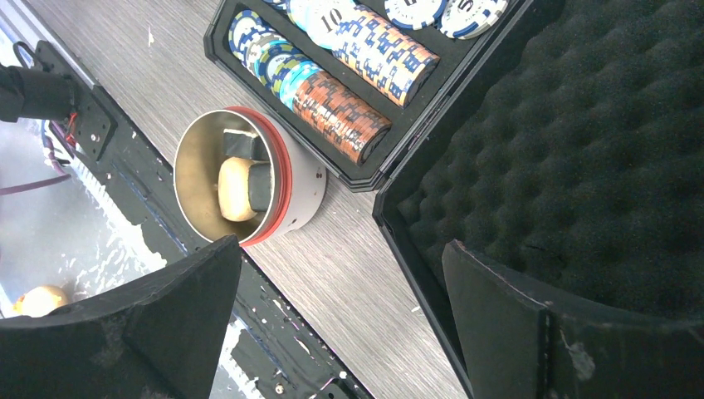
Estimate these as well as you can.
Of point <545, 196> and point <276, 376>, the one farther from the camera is point <276, 376>.
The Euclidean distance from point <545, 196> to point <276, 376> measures 13.0 inches.
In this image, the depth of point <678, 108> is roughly 5.8 inches.
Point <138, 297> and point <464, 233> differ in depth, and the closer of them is point <138, 297>.
